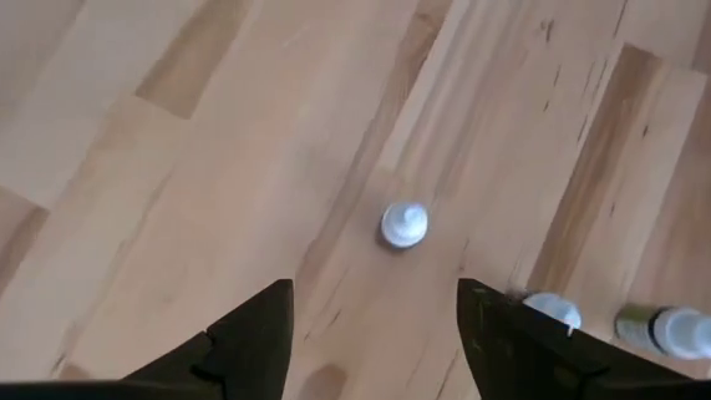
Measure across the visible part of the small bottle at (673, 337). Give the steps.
True size ~ 1.9 cm
Endpoints: (672, 357), (676, 308)
Size in the image = sqrt((676 - 672)**2 + (357 - 308)**2) = 49 px
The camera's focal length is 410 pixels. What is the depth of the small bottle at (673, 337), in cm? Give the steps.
Depth = focal length * true size / size in the image = 410 * 1.9 / 49 = 15.9 cm
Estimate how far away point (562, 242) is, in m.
0.192
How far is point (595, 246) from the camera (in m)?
0.191
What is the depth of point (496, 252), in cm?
19.1
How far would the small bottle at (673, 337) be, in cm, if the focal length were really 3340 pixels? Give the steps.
Depth = focal length * true size / size in the image = 3340 * 1.9 / 49 = 129.5 cm
